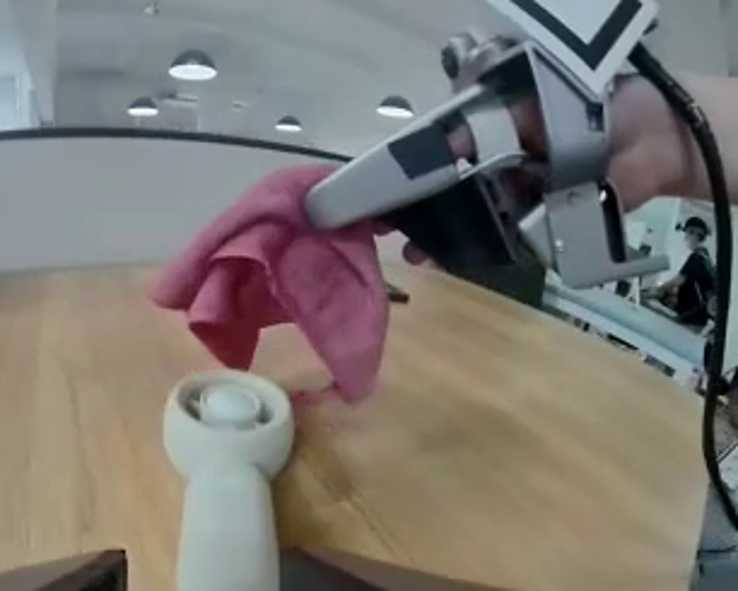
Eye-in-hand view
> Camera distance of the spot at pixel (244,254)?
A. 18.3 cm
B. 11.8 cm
A
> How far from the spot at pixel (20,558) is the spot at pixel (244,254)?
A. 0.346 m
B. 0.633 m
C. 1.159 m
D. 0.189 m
D
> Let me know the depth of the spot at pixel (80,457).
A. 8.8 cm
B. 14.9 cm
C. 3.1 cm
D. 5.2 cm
B
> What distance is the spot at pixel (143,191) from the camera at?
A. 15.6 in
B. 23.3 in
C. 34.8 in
B
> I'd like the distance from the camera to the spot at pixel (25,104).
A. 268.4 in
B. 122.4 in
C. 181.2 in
B
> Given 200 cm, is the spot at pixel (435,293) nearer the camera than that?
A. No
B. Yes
B
